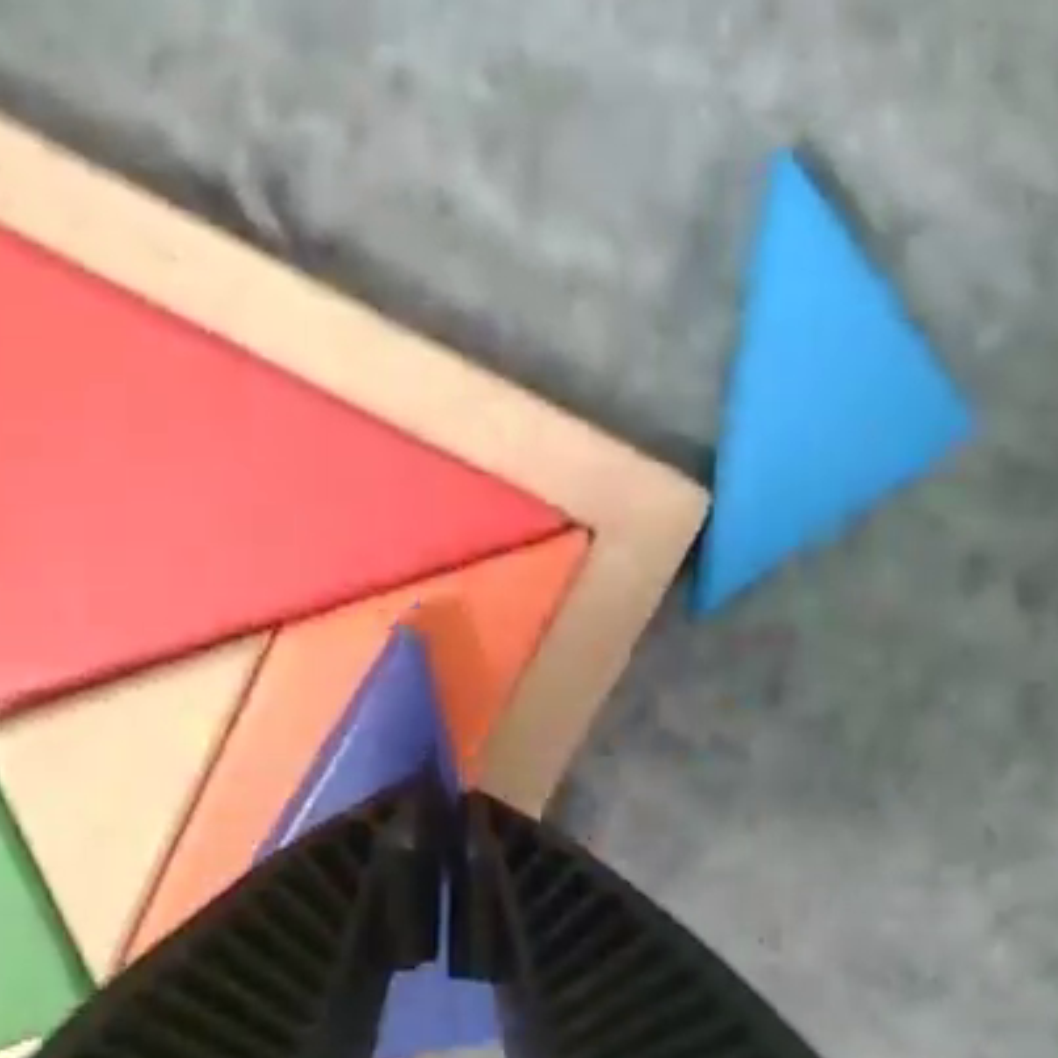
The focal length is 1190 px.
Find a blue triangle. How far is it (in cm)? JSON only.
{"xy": [820, 395], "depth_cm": 12.2}
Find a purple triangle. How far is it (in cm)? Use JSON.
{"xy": [379, 728], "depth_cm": 12.8}
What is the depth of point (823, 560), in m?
0.135
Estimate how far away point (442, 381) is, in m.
0.121
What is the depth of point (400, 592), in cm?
12.8
